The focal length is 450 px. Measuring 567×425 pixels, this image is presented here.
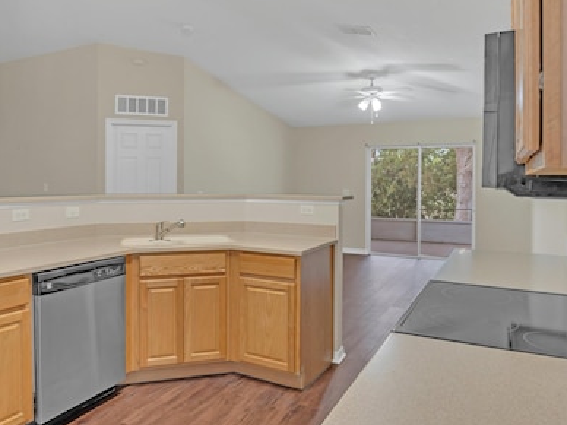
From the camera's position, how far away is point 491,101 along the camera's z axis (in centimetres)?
112

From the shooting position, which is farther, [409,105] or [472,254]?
[409,105]

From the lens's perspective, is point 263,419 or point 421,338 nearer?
point 421,338

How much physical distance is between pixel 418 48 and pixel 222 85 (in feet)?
10.6

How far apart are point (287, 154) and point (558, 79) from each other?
844 centimetres

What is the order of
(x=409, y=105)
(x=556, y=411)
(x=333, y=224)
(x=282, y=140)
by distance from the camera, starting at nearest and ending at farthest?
(x=556, y=411), (x=333, y=224), (x=409, y=105), (x=282, y=140)

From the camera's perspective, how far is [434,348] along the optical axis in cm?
111

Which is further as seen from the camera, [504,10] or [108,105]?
[108,105]

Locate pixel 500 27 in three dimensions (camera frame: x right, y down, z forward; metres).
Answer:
(1.75, -1.50, 3.73)

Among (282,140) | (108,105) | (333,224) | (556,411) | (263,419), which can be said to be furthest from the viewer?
(282,140)

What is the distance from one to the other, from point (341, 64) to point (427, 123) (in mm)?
3152

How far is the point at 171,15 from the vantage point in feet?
15.4

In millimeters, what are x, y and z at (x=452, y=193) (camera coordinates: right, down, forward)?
(3001, -348, 8260)

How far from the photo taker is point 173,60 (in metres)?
5.94

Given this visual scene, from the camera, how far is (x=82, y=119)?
18.5ft

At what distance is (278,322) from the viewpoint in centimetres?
290

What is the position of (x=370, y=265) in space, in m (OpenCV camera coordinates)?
(1.39, 0.85, 7.42)

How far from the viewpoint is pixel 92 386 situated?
8.32 ft

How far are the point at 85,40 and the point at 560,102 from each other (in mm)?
5995

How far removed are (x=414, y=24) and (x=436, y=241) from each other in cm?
653

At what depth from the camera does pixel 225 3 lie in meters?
4.16

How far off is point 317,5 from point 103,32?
2.91 metres

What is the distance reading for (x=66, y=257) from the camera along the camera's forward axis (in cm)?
244
